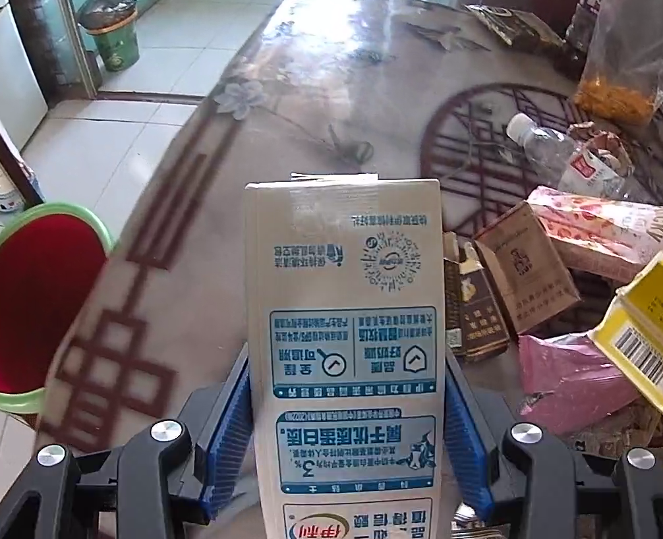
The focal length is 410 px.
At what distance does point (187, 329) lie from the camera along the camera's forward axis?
27.2 centimetres

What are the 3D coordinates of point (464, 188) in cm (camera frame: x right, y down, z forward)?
(12.4, -7.5, 35.8)

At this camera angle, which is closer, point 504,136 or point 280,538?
point 280,538

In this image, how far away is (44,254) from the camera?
17.09 inches

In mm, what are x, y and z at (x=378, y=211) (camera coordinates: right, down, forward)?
(11, -14, 98)

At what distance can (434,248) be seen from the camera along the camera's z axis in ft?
0.323

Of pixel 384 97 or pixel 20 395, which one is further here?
pixel 384 97

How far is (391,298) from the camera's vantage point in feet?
0.321

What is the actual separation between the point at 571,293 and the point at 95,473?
0.937 feet

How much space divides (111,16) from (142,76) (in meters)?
0.345

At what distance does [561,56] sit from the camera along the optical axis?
498mm

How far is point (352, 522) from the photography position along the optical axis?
0.317ft

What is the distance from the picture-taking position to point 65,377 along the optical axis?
9.60 inches

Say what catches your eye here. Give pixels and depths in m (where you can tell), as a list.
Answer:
- clear bottle (552, 147)
- brown box (529, 273): 0.274 m
- round table (320, 89): 0.415 m

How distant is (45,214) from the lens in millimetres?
398

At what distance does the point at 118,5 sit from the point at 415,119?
180.7cm

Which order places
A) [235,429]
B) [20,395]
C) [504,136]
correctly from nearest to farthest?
[235,429] < [20,395] < [504,136]

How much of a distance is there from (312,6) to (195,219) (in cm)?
42.4
